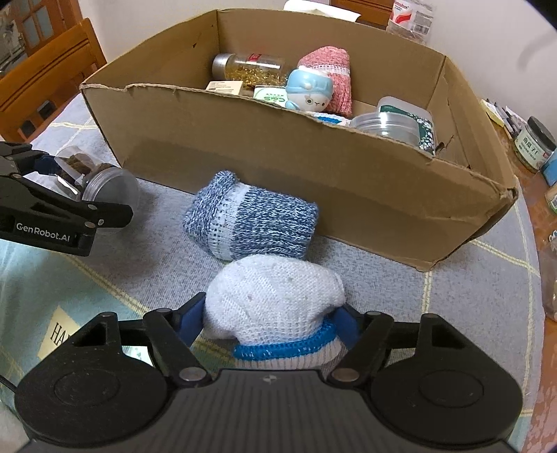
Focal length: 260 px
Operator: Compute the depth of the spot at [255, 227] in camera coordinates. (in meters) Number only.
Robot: 0.168
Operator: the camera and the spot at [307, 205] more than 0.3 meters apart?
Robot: no
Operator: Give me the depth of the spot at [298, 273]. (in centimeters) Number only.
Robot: 11.9
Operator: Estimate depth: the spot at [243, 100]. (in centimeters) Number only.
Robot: 11.9
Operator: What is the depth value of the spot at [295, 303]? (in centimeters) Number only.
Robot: 11.1
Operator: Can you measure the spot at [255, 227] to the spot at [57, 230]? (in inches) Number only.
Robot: 5.1
